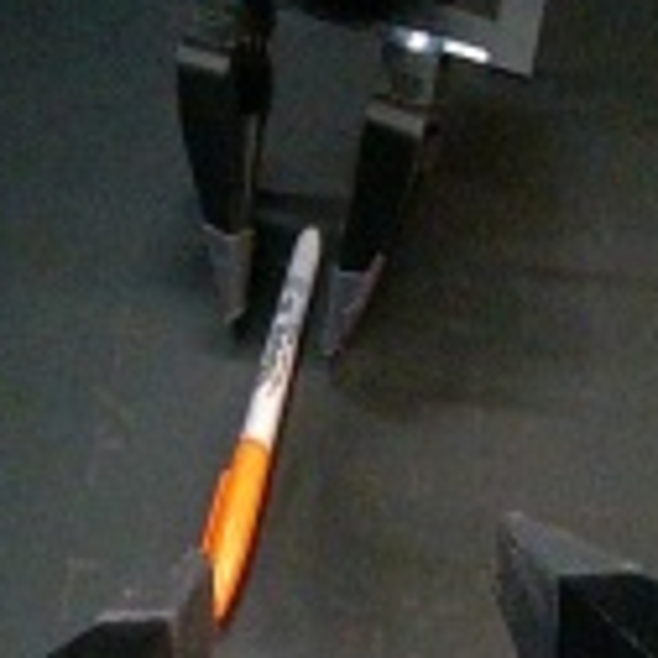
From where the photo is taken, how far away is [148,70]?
39.8 centimetres

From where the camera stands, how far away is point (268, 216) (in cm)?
35.4

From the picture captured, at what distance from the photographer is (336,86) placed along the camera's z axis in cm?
39.2

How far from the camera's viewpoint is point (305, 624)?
0.883ft

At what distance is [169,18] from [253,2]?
0.468 ft

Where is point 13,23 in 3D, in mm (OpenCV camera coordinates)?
(-155, -112, 415)

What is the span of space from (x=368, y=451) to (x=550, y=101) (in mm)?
167

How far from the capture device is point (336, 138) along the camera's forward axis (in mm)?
376

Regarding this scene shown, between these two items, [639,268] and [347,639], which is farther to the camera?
[639,268]

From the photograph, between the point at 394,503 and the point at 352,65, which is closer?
the point at 394,503

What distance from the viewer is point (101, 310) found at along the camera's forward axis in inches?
13.05

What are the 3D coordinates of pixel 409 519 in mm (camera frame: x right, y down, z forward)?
(29, 51, 287)

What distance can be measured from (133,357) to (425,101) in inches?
5.23

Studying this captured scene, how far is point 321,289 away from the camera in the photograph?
33.6 cm

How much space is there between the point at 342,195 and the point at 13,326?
14.2 centimetres

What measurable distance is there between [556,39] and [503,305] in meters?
0.13

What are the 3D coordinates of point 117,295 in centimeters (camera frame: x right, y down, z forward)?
(-8.6, -1.0, 33.5)

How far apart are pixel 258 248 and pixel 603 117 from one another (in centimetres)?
16.6

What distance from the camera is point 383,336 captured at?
0.32 m

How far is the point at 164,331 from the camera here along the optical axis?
0.33 meters

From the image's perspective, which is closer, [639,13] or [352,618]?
[352,618]
